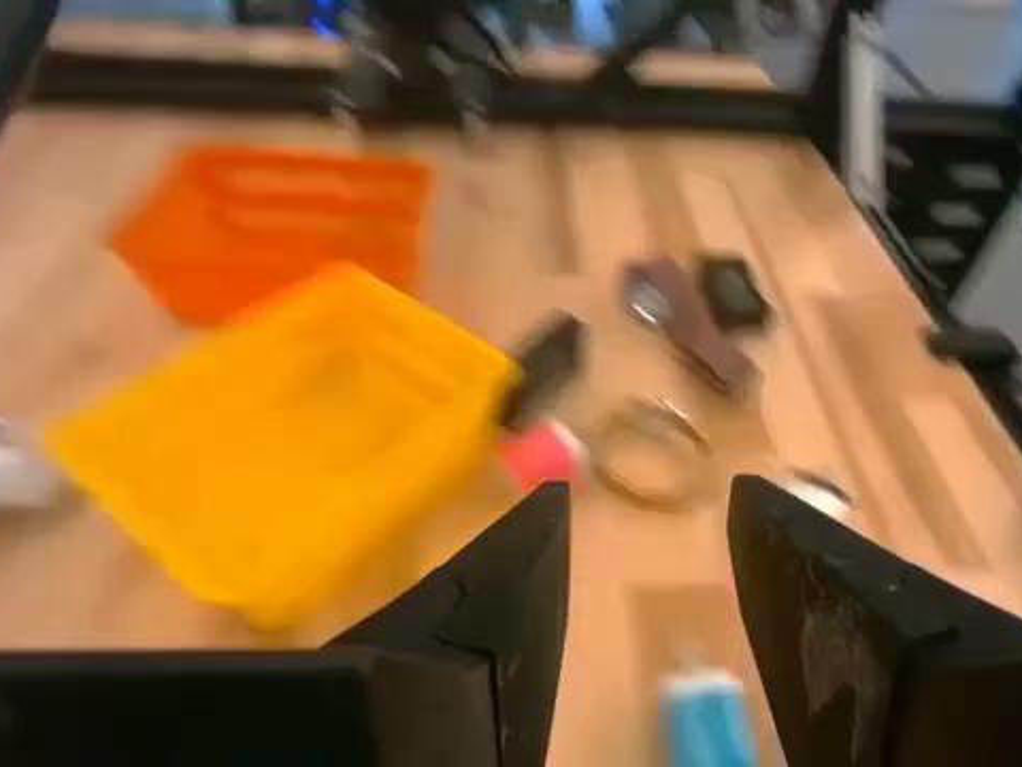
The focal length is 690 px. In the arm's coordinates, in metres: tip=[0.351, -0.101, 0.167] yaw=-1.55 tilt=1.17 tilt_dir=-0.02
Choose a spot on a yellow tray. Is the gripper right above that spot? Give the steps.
Yellow tray: pixel (307, 427)
Going straight down, the gripper lands: below the picture
Gap right in the picture ~ -0.138 m
Gap up in the picture ~ 0.173 m
Picture right, in the arm's axes = (cos(yaw), sin(yaw)) = (cos(-1.55), sin(-1.55)) = (0.021, -1.000)
Picture up, in the arm's axes = (-sin(yaw), cos(yaw)) = (1.000, 0.021)
Move = gap right * picture right + gap up * picture up = -0.138 * (0.021, -1.000) + 0.173 * (1.000, 0.021) = (0.170, 0.142) m
New position = tip + move = (0.351, -0.101) + (0.170, 0.142) = (0.521, 0.041) m
Length of the move = sqrt(0.170**2 + 0.142**2) = 0.222 m
Lined up (within 0.02 m)? 0.222 >= 0.02, so no
